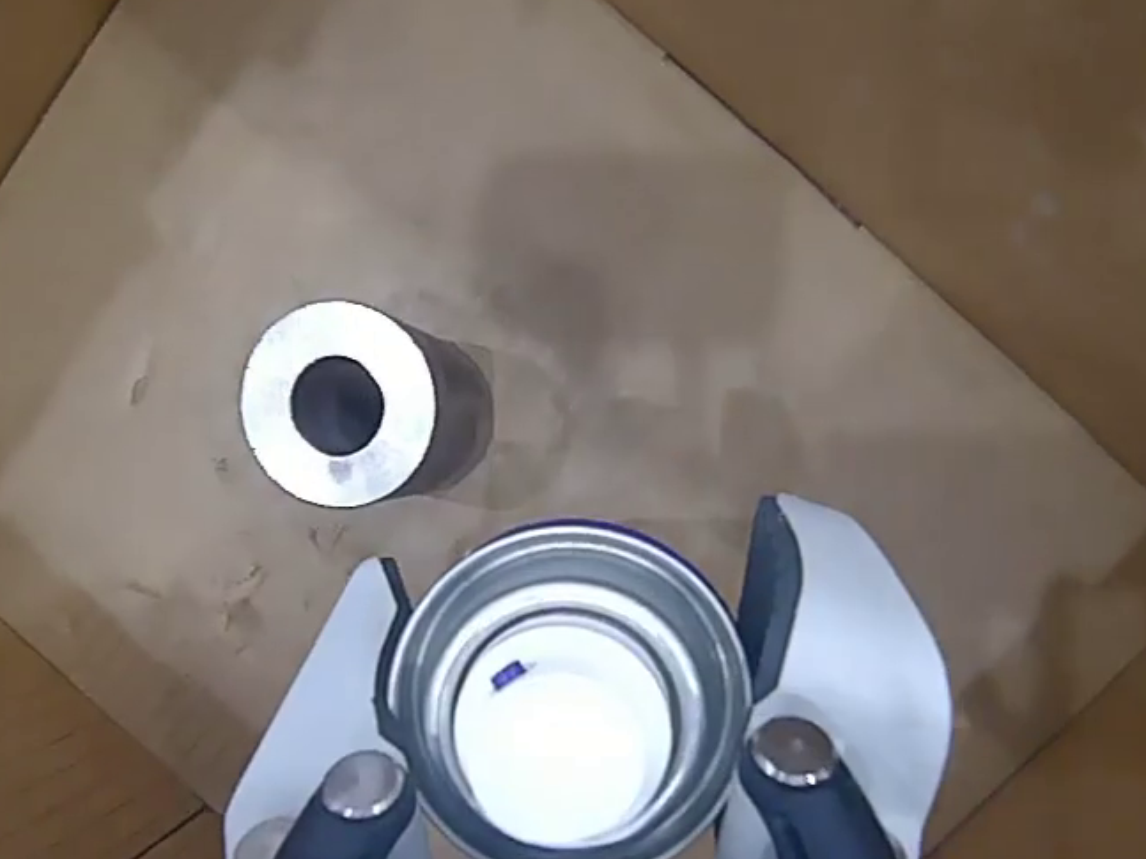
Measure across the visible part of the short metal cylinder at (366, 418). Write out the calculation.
Actual size ≈ 3.7 cm
Endpoints: (366, 307), (366, 503)
Apparent size = 503 − 307 = 196 px
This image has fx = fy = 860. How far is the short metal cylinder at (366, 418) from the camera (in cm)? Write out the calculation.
Depth = focal length × actual size ÷ apparent size = 860 × 3.7 ÷ 196 = 16.2 cm
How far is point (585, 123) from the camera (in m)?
0.200
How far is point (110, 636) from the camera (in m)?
0.230
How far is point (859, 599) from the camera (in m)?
0.101
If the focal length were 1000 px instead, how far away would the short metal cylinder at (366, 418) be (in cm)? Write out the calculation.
Depth = focal length × actual size ÷ apparent size = 1000 × 3.7 ÷ 196 = 18.9 cm
